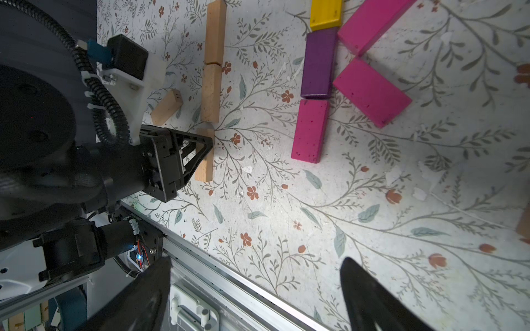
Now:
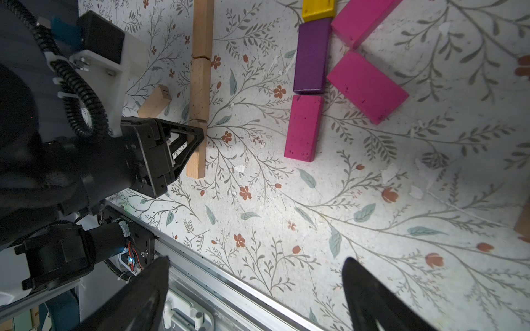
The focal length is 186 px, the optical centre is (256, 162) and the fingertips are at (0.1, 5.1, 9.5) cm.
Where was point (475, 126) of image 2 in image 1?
[477, 131]
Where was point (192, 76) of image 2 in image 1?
[204, 81]
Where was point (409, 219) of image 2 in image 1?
[412, 220]
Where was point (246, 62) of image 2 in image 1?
[255, 68]
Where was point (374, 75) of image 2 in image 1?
[378, 81]
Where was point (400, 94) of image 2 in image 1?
[403, 99]
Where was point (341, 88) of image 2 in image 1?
[347, 93]
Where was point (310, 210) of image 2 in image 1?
[316, 210]
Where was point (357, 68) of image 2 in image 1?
[362, 74]
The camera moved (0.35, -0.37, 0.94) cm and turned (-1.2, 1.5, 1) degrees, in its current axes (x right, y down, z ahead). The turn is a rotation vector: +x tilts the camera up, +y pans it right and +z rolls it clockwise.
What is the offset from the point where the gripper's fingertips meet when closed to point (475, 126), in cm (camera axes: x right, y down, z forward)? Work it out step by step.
In image 1: (477, 131)
Lens distortion: small
With the camera's turn undone = (477, 131) rotated by (1.2, -1.5, -1) degrees = (466, 124)
Parallax in x = 466 - 475 = -9 px, too small to triangulate
Depth: about 13.6 cm
Right of the camera: about 16.1 cm
Down from the camera: about -2.4 cm
From the fingertips = (right, down, depth) - fingertips = (16.1, -2.4, 13.6) - (0.1, 5.1, 9.5) = (16.0, -7.5, 4.1) cm
Between the fingers? no
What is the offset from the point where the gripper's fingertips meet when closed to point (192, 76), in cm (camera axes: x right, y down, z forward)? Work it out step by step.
In image 1: (204, 81)
Lens distortion: small
With the camera's turn undone = (204, 81) rotated by (1.2, -1.5, -1) degrees = (197, 77)
Parallax in x = 197 - 192 = 5 px, too small to triangulate
Depth: about 25.8 cm
Right of the camera: about -8.9 cm
Down from the camera: about -11.0 cm
From the fingertips = (right, down, depth) - fingertips = (-8.9, -11.0, 25.8) - (0.1, 5.1, 9.5) = (-9.0, -16.1, 16.3) cm
Between the fingers? no
